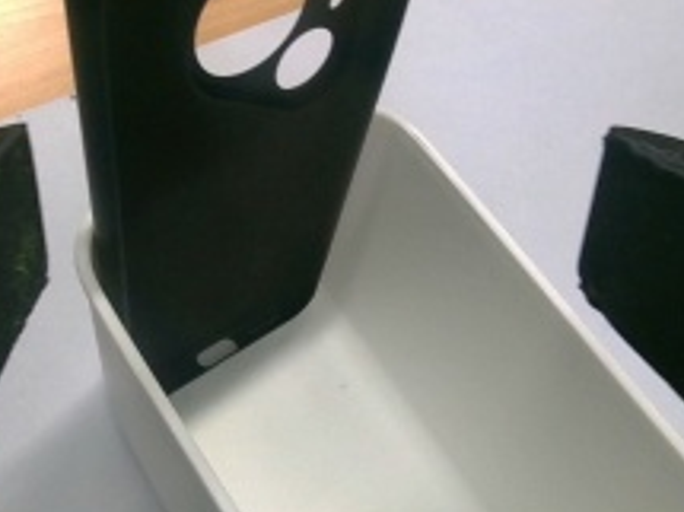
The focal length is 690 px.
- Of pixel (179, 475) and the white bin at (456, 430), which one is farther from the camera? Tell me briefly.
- The white bin at (456, 430) is farther.
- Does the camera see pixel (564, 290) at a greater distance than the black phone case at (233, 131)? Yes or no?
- yes
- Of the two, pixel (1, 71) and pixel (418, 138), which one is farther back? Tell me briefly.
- Looks like pixel (1, 71).
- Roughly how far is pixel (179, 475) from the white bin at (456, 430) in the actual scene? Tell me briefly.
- My estimate is 10.4 cm.
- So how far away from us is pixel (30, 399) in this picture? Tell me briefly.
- It's about 21.6 cm away.
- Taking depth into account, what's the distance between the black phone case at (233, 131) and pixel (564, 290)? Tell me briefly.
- It comes to 18.8 cm.
